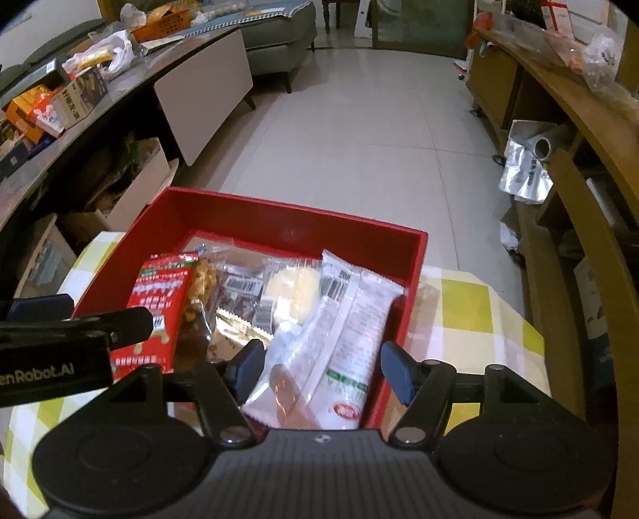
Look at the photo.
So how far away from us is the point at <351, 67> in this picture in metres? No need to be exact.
About 1.35 meters
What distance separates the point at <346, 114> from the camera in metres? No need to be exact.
About 1.00 meters
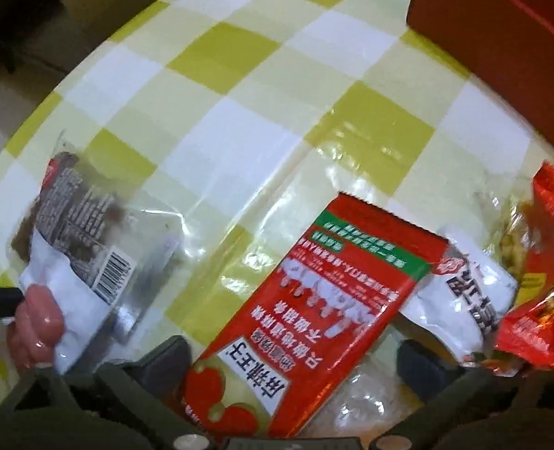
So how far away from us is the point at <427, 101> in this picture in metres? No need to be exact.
About 0.19 meters
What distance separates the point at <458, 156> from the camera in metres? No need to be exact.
About 0.17 meters
